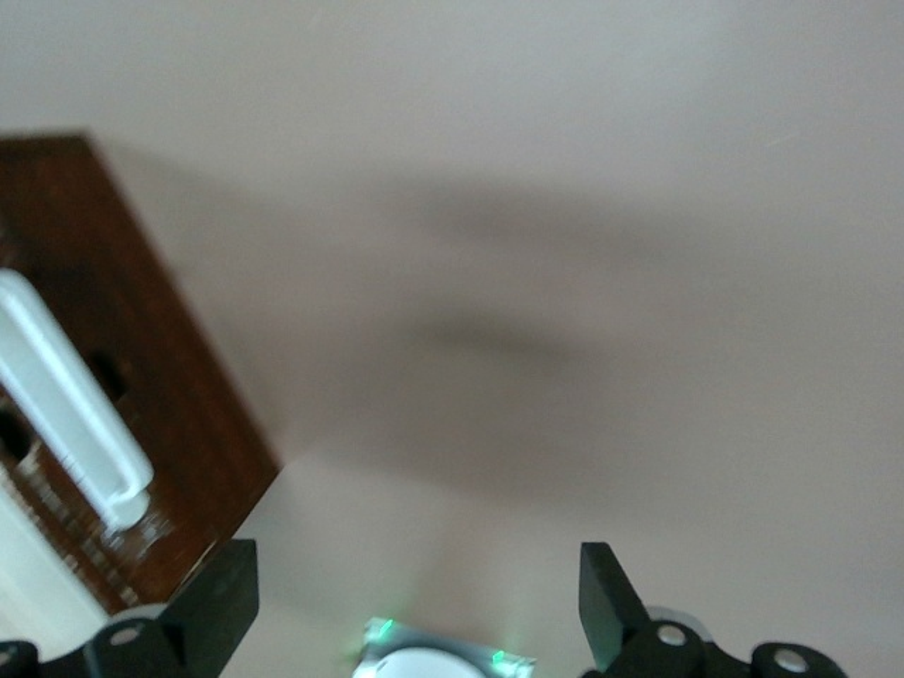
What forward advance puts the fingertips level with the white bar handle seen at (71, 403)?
Estimated 22.9 centimeters.

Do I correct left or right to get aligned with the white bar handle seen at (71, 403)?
For the white bar handle seen at (71, 403), it's left.

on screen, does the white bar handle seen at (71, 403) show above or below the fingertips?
In the 2D image, the white bar handle seen at (71, 403) is above the fingertips.

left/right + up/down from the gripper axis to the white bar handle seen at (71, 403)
The in-plane displacement from the gripper axis to the white bar handle seen at (71, 403) amounts to 26.4 centimeters to the left and 2.7 centimeters down.

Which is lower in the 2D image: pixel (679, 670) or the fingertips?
In the 2D image, pixel (679, 670) appears lower than the fingertips.

